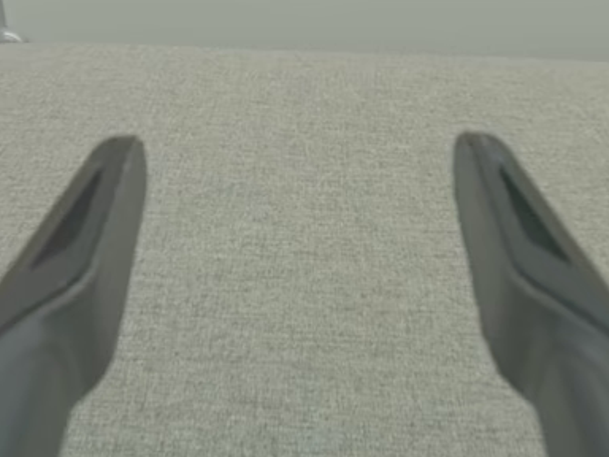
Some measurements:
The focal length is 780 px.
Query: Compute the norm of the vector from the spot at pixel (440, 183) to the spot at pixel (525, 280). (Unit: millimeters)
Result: 264 millimeters
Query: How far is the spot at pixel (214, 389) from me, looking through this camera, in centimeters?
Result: 25.9 centimeters
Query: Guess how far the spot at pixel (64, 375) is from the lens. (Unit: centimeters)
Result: 7.8 centimeters
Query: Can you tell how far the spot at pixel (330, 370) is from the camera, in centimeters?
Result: 26.5 centimeters
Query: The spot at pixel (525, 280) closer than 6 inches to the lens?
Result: yes
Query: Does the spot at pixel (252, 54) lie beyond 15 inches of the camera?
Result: yes
